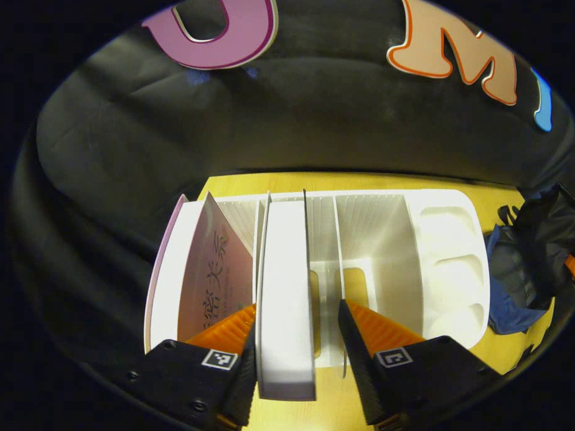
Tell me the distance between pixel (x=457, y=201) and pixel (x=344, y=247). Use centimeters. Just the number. 18.5
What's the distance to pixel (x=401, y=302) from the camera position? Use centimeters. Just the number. 19.2
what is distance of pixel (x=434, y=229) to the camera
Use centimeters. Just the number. 18.0
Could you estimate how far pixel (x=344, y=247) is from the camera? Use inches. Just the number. 11.7
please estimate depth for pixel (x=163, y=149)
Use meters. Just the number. 0.374
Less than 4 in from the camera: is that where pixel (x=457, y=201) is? No.
